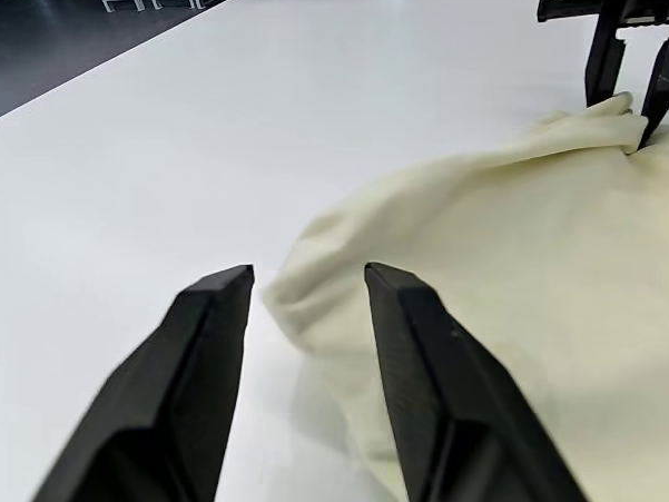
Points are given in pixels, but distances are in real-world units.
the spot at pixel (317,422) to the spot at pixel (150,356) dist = 0.089 metres
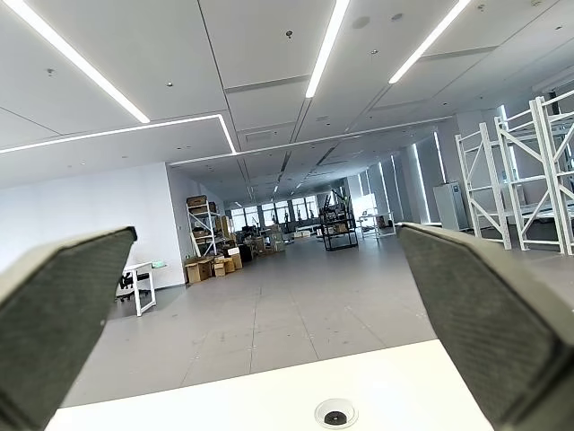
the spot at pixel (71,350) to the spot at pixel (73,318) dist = 0.007 metres
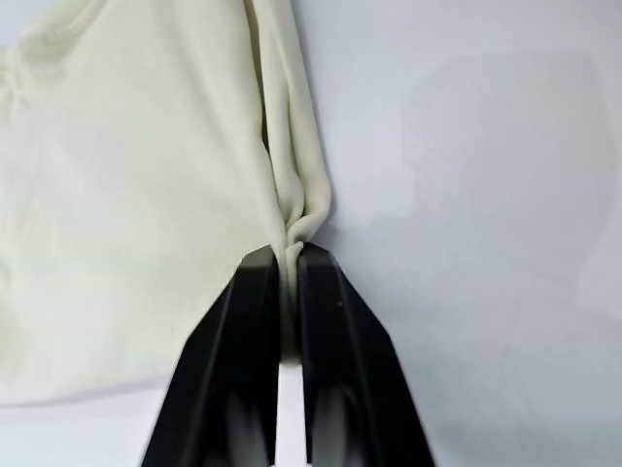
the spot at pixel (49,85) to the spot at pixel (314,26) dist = 0.158 metres
